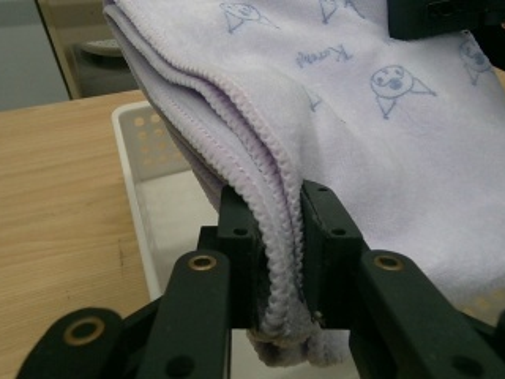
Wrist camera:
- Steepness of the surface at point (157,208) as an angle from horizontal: 1°
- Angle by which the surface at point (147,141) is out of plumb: 7°
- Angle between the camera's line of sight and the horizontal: 44°
